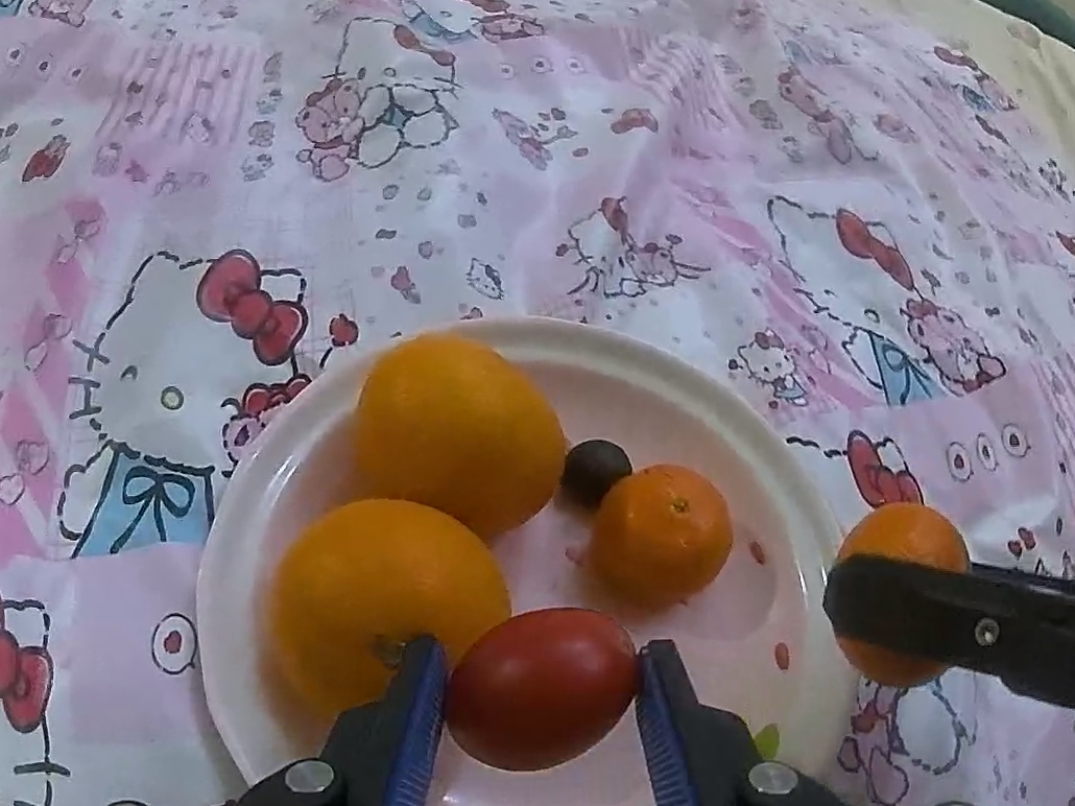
A gripper closing on the mandarin seen at column 662, row 537 needs an opening of about 4.2 centimeters.
From the viewpoint of this photo, the red tomato seen at column 542, row 704 is 10.8 centimeters away.
When the mandarin seen at column 662, row 537 and the cloth seen at column 534, row 138 are compared by distance to the camera, the closer is the mandarin.
The camera depth at the white plate seen at column 795, row 493 is 21.0 centimeters.
From the lens, the dark grape seen at column 597, row 472 is about 21.5 centimeters away.
